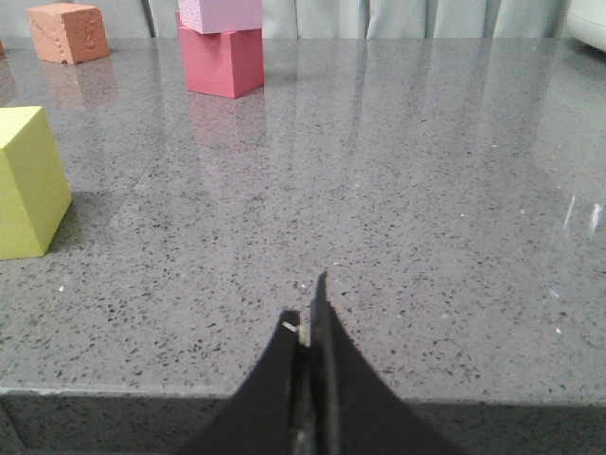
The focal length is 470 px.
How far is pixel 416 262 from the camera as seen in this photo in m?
0.241

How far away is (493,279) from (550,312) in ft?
0.094

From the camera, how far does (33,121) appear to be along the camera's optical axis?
0.251 metres

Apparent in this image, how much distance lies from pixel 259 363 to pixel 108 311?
14.9cm

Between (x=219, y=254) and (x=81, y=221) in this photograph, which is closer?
(x=219, y=254)

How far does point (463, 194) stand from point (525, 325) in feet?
0.375

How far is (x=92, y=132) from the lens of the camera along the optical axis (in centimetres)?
39.6

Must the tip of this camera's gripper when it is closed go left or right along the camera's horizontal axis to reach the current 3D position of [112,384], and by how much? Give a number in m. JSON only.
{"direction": "left", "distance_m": 0.075}

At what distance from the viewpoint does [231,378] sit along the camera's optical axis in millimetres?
181

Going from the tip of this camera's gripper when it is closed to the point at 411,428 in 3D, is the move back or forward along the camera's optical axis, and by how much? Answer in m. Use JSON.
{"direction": "back", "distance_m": 0.050}

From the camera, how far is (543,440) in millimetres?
180

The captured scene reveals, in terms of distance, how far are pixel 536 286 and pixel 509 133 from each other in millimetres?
202

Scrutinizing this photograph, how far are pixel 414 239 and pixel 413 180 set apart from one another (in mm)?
72

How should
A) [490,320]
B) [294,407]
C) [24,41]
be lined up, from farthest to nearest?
[24,41] > [490,320] > [294,407]

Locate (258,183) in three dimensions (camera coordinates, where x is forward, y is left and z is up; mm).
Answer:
(316, 28, 22)

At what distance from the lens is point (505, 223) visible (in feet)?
0.891

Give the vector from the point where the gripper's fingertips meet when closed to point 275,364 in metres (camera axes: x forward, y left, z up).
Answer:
(-0.030, 0.008, 0.005)

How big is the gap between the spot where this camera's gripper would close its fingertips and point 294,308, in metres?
0.097

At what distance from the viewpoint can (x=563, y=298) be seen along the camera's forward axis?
0.218 m

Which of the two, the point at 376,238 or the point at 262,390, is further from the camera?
the point at 376,238

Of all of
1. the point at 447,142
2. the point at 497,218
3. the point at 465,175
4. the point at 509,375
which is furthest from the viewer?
the point at 447,142

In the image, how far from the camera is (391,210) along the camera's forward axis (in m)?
0.285

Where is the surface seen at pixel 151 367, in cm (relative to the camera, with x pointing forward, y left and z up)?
(18.6, 5.9, -6.0)

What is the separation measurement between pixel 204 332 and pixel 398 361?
8.2 cm

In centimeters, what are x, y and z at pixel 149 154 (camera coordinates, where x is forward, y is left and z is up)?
(35.6, 11.5, 4.7)

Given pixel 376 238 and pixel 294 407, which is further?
pixel 376 238

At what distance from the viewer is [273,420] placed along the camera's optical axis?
0.070 m
